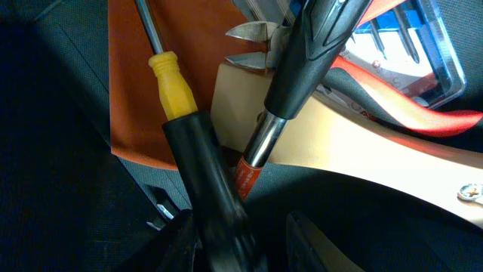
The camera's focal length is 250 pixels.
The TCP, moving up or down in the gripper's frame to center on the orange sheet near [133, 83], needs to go 5 cm up.
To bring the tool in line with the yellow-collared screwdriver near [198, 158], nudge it left.
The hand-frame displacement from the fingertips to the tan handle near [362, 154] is 4 cm to the right, 3 cm up and 1 cm forward.
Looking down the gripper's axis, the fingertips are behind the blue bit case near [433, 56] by 4 cm.
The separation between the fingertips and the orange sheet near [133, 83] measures 8 cm.
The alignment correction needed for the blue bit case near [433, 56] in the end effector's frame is 9 cm to the right and 6 cm up.
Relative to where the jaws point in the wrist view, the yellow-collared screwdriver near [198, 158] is 3 cm up.
